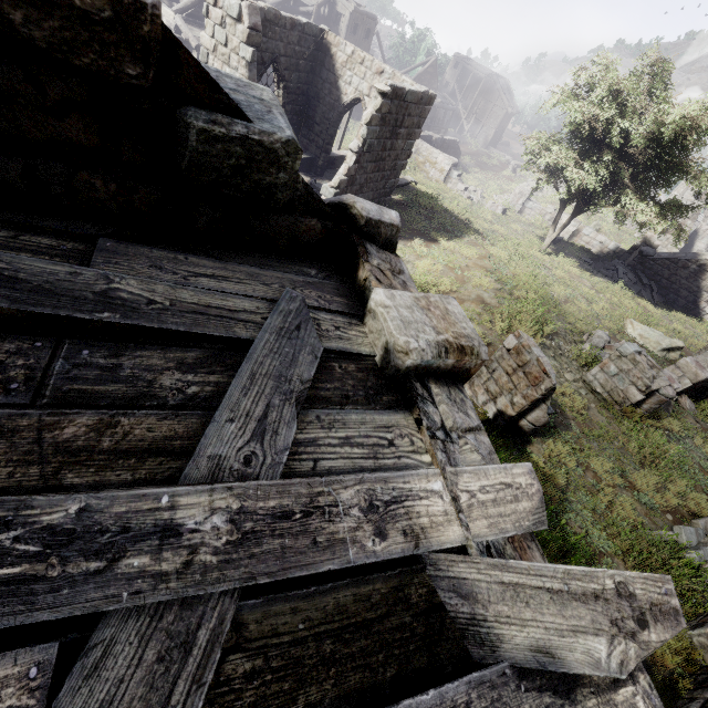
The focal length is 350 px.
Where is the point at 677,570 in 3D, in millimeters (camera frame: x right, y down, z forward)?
(5059, 3382, 5535)

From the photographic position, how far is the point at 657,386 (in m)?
9.04

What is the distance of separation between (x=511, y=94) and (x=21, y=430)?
78789mm

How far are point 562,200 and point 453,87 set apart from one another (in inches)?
2065

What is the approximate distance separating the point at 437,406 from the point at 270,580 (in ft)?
4.37

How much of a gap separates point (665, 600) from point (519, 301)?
11.5 m

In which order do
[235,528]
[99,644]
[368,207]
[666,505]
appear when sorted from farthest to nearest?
[666,505] > [368,207] > [235,528] > [99,644]

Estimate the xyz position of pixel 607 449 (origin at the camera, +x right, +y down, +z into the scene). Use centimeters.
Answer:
(578, 218, 805)

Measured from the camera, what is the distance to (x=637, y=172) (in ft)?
59.6

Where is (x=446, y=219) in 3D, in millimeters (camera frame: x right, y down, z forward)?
(4448, -6472, 17047)

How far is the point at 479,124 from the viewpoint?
198 ft

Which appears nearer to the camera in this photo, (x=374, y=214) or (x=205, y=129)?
(x=205, y=129)

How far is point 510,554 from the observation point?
1.83 metres

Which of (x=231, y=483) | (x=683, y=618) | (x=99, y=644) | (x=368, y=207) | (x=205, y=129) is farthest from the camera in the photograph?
(x=368, y=207)

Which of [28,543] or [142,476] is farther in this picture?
[142,476]

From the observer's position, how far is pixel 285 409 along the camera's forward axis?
1.75m

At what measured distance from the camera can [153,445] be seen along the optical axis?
150cm

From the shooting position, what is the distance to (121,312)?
1.76m

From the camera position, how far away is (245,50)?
1103 cm

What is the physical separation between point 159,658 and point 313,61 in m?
19.7

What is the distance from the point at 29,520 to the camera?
3.67 feet

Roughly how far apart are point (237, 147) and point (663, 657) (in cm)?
716

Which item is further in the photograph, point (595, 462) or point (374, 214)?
point (595, 462)
